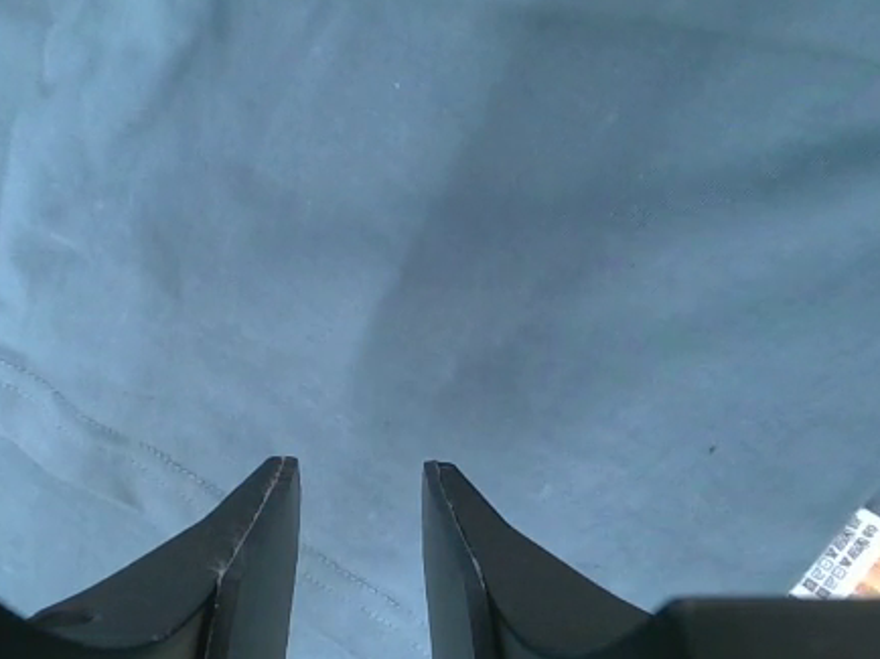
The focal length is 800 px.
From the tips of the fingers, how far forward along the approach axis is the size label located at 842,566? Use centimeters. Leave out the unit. 0.6
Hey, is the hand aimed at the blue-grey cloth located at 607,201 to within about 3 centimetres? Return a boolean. false
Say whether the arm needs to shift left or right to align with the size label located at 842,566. right
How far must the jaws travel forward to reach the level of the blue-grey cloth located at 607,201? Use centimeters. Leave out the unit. 5.9
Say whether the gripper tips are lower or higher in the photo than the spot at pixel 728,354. lower
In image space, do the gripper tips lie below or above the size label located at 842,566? above
